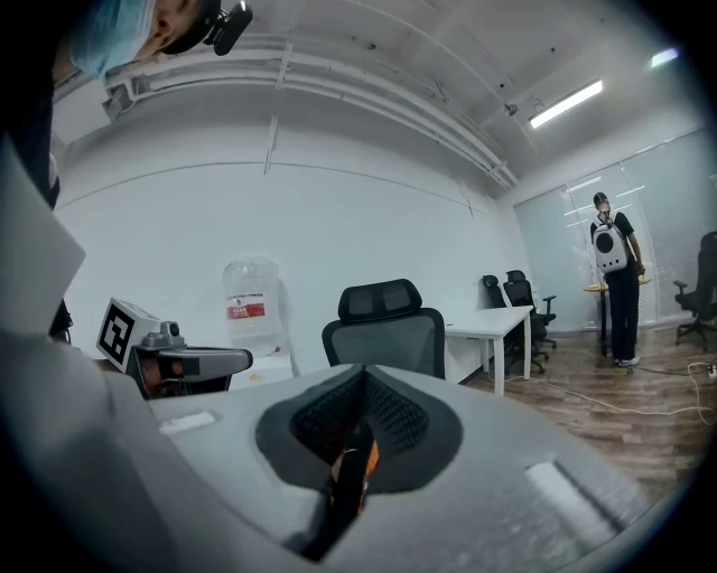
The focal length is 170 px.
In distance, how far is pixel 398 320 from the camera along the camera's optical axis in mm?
727

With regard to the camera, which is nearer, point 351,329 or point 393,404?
point 393,404

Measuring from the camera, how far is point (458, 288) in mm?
1698

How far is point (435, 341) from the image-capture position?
68.1 cm

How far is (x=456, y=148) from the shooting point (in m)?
1.689

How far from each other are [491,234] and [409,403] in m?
3.226

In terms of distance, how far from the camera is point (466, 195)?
7.224 ft

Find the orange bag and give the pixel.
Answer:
[371, 460]

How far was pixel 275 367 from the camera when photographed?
634mm

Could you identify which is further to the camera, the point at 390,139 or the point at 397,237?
the point at 390,139

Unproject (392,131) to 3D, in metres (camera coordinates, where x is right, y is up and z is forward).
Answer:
(0.399, 1.895, 1.707)

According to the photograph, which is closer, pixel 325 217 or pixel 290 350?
pixel 290 350

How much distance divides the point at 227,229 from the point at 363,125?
70.12 inches

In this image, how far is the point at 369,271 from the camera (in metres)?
1.240

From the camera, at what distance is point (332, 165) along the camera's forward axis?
4.093 ft

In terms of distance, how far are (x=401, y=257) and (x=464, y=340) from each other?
3.846ft

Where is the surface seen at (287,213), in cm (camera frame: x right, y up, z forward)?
(-48.9, 45.7, 103.5)

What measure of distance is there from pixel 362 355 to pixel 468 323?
42.75 inches
